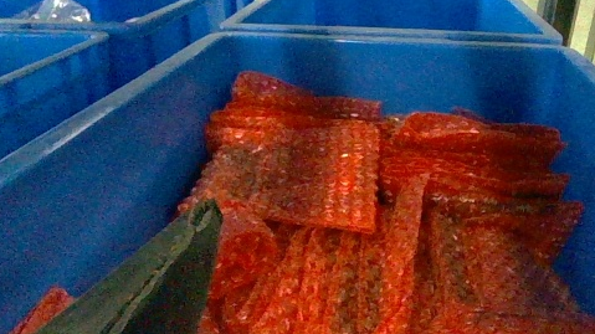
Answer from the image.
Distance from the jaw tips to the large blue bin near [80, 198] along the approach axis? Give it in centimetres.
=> about 13.4 centimetres
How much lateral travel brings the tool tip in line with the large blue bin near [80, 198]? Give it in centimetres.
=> left by 17.3 centimetres
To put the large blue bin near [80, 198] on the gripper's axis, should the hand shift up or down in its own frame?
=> down
